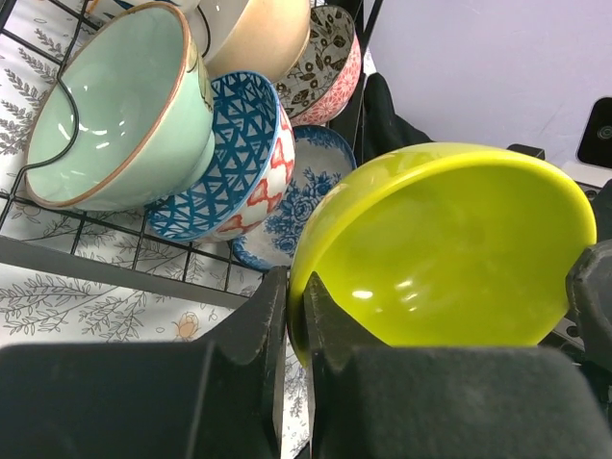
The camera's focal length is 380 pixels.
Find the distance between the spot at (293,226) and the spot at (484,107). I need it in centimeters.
approximately 40.8 cm
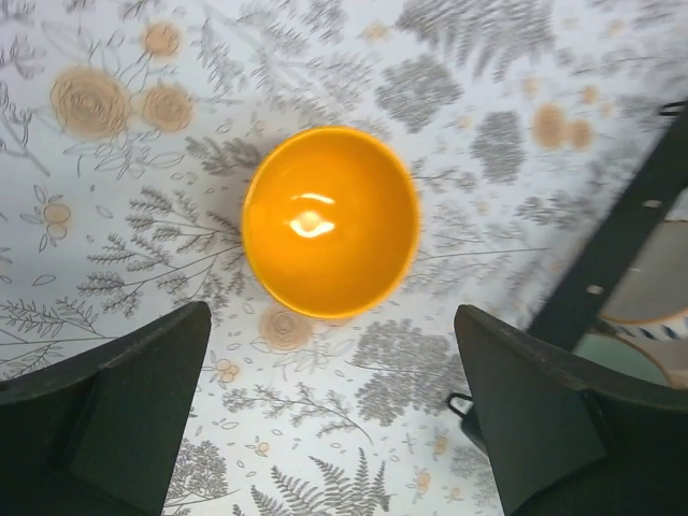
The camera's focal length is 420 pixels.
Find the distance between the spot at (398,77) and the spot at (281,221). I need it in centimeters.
approximately 14.3 cm
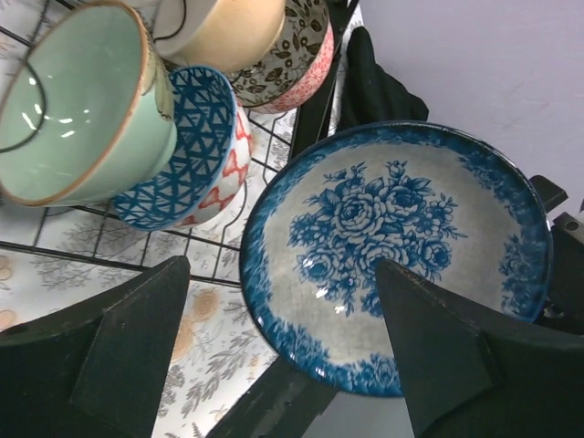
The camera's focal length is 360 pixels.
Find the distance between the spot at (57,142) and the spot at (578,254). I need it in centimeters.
approximately 32.2 cm
